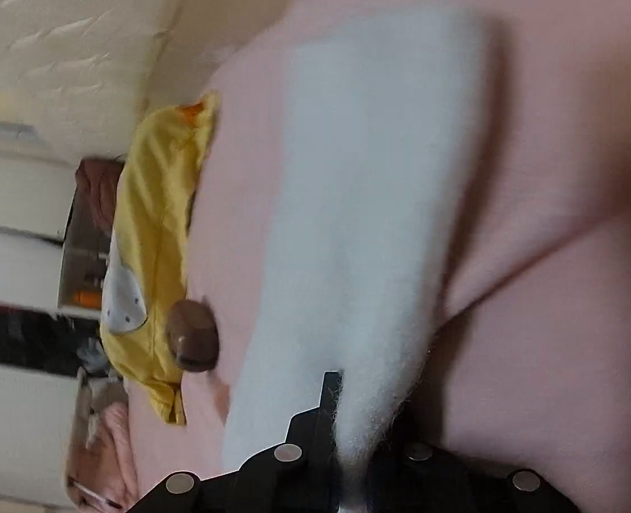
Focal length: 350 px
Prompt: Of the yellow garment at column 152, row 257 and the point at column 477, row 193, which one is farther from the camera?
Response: the yellow garment at column 152, row 257

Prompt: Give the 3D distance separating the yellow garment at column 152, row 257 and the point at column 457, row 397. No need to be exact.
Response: approximately 37 centimeters

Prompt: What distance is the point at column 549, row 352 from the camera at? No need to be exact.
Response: approximately 8 centimeters

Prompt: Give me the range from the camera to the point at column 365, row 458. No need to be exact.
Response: approximately 8 centimeters

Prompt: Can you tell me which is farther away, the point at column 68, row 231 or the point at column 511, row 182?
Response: the point at column 68, row 231

